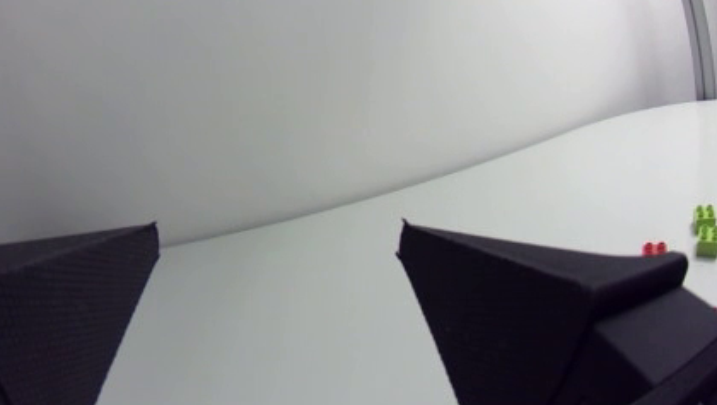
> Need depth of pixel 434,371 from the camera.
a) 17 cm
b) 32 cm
b
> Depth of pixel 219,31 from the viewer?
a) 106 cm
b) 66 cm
b
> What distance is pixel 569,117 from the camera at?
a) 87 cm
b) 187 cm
a
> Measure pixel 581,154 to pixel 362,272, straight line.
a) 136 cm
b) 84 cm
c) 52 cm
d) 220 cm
c
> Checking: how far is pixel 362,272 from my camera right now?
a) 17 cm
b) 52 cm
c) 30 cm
b
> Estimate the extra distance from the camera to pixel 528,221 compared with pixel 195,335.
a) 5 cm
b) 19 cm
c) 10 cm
c
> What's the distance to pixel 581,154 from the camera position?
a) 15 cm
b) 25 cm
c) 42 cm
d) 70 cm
d
